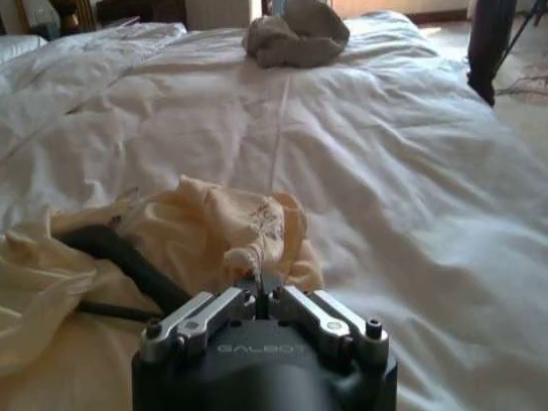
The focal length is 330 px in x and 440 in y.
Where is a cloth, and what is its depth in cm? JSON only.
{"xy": [304, 37], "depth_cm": 108.9}
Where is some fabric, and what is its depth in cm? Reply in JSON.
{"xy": [427, 199], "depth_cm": 46.4}
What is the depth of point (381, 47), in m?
1.009
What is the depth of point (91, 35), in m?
1.494
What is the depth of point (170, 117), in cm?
81.1
